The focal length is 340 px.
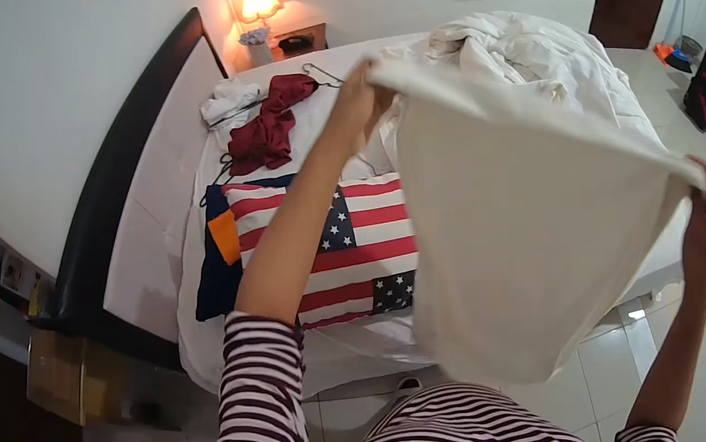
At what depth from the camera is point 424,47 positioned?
4.652 ft

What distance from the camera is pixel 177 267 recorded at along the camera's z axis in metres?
1.130

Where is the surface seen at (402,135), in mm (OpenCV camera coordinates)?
(77, -135, 525)

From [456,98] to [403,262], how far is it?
0.476 metres

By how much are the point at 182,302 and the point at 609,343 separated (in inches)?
65.43

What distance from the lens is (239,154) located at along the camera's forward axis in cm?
129.7

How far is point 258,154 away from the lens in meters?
1.265

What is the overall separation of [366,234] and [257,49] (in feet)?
5.581

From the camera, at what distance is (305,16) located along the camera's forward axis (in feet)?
6.910

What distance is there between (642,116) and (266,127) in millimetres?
1461

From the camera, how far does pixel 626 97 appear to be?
0.932 metres

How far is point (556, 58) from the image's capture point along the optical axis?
3.293ft

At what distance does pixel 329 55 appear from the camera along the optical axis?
1.649 meters

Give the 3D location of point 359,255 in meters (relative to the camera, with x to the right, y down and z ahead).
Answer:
(0.014, 0.073, 0.732)

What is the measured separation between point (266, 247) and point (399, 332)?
608mm

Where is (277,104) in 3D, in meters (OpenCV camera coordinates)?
(-0.332, -0.488, 1.373)

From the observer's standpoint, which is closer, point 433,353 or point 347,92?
point 347,92

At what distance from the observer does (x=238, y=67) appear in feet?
6.498

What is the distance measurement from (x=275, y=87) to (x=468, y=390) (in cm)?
138.2
